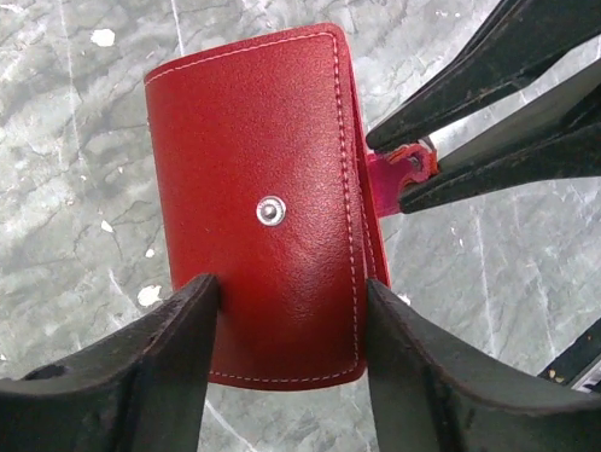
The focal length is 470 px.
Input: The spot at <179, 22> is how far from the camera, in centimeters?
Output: 18.0 centimeters
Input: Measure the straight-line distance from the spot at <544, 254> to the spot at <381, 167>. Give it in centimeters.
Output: 15.9 centimeters
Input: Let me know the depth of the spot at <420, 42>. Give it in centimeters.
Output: 21.8 centimeters
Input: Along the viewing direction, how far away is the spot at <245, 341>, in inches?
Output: 5.4 inches
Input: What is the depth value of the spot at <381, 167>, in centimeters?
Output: 12.2 centimeters
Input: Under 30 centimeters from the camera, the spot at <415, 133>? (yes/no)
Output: Yes
